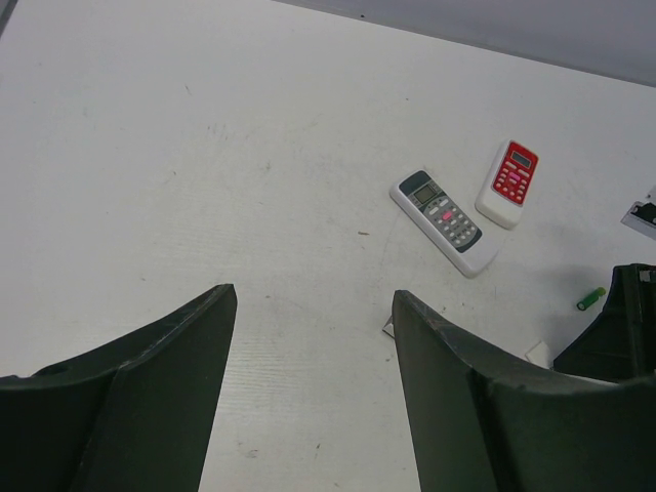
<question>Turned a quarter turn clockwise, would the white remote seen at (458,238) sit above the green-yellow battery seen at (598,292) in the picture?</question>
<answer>Yes.</answer>
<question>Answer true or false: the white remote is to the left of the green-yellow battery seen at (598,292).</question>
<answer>True.</answer>
